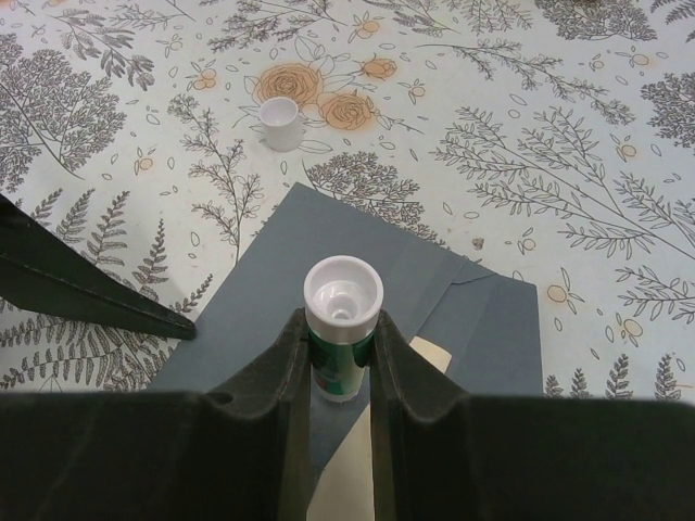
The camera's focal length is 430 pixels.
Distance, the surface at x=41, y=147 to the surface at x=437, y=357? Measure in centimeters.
About 24.5 centimetres
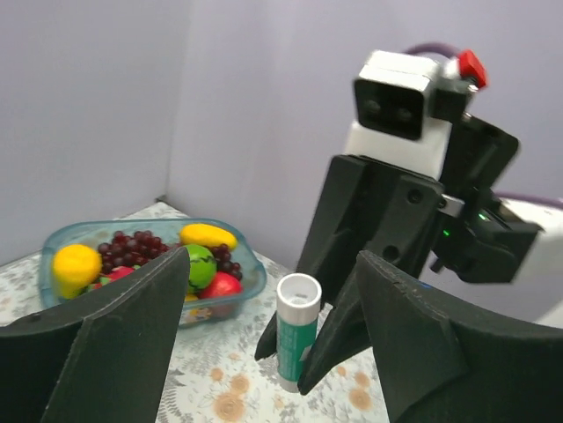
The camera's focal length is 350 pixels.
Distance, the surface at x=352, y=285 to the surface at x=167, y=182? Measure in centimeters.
About 87.6 centimetres
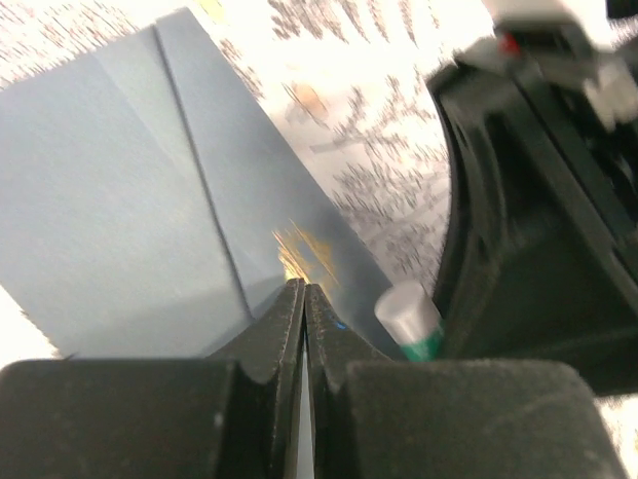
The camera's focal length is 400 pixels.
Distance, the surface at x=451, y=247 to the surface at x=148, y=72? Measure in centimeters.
About 13.0 centimetres
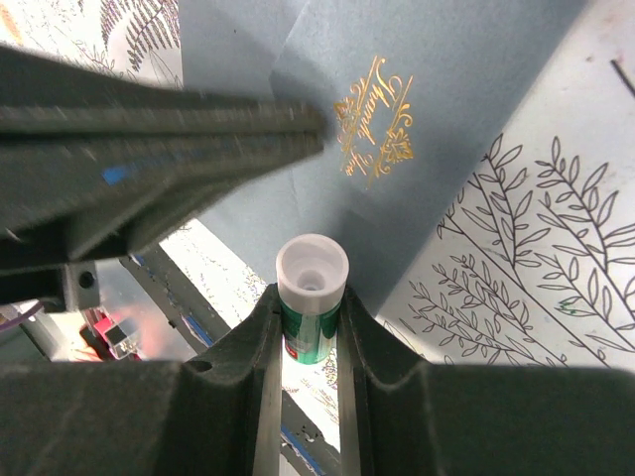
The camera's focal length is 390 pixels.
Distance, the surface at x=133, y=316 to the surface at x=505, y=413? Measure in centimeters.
About 57.2 centimetres
